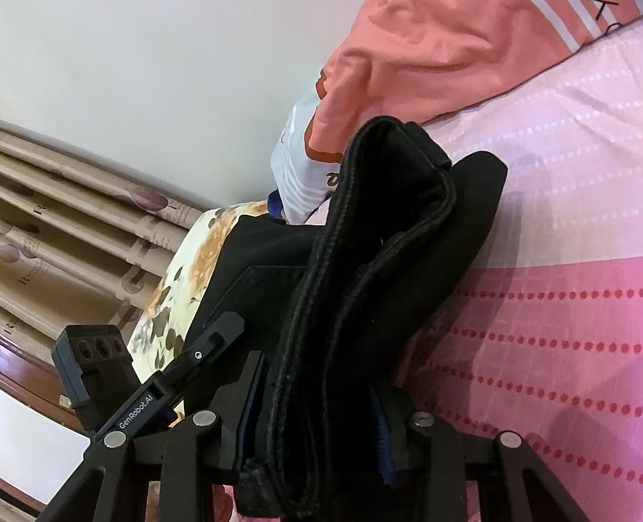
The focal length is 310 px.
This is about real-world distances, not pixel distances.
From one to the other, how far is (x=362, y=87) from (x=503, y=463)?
254mm

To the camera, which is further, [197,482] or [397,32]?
[397,32]

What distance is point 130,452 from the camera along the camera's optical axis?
0.056 m

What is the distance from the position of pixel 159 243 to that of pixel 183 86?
47.7cm

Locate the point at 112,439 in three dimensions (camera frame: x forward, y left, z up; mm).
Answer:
(58, 57, -48)

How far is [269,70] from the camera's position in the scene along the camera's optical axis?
0.423 meters

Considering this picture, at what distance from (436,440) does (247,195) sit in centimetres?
74.3

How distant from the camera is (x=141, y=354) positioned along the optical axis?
1.917ft

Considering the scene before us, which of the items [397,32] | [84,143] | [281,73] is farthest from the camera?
[84,143]

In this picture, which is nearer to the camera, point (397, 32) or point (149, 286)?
point (397, 32)

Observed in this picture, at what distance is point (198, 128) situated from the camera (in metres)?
0.572

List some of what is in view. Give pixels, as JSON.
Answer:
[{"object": "pink dotted bedsheet", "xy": [583, 342]}]

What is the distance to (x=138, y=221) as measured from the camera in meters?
0.766

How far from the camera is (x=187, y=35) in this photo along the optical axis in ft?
1.206

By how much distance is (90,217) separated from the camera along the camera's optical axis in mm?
712

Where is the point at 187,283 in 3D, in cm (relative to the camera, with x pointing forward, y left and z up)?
(56.1, 26.4, -4.2)

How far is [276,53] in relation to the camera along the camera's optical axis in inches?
15.35

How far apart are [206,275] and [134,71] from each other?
45.2cm
